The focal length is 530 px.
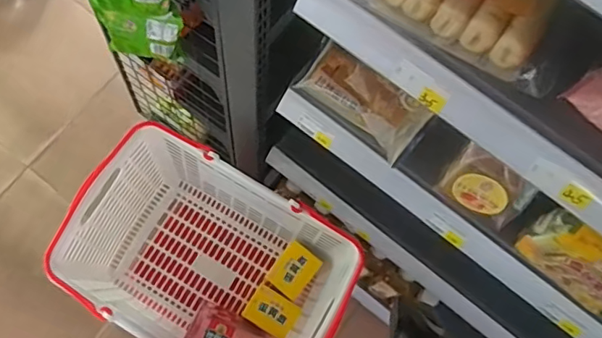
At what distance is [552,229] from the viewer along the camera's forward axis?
668 mm

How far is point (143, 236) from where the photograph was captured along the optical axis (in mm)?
987

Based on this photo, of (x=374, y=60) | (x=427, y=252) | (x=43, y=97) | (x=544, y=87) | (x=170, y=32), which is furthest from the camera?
(x=43, y=97)

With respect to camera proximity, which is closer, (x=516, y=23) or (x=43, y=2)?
(x=516, y=23)

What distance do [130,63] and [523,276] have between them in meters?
0.809

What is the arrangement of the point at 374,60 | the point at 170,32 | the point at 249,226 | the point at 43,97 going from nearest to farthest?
the point at 374,60, the point at 170,32, the point at 249,226, the point at 43,97

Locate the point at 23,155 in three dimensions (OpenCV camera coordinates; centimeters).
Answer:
(-76.7, -3.9, 139.9)

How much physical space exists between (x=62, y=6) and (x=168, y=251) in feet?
3.033

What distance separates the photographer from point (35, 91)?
1.467 m

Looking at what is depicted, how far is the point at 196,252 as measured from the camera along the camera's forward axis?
3.250 ft

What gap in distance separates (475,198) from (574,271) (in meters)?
0.140

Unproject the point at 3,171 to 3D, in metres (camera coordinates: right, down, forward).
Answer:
(-0.812, 0.007, 1.372)

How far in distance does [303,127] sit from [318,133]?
0.076 ft

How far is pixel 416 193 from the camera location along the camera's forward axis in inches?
30.36

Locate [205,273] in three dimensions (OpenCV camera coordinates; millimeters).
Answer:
(-183, 199, 987)

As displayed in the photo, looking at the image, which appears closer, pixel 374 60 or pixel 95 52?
pixel 374 60

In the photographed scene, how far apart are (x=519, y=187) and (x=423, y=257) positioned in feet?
1.671

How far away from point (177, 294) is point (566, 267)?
25.24 inches

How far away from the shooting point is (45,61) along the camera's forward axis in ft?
4.856

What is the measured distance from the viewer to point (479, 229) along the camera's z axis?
0.727 metres

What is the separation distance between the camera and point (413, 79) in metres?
0.549

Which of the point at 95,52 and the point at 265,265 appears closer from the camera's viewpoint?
the point at 265,265

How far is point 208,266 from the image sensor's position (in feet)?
3.246
